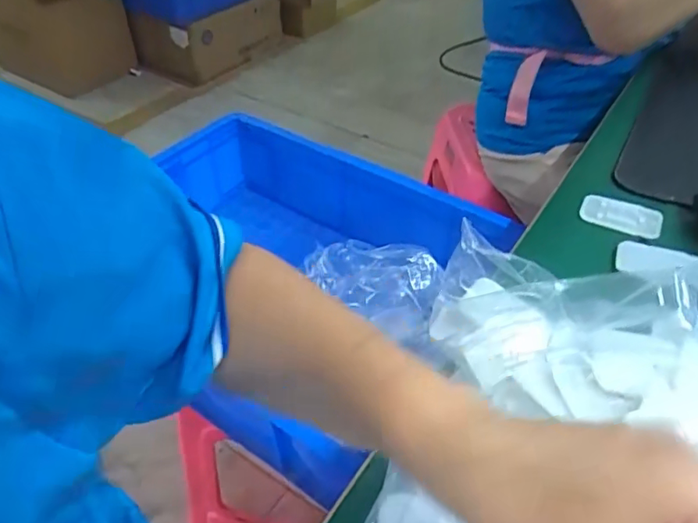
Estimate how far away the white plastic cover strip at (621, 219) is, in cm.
51.0
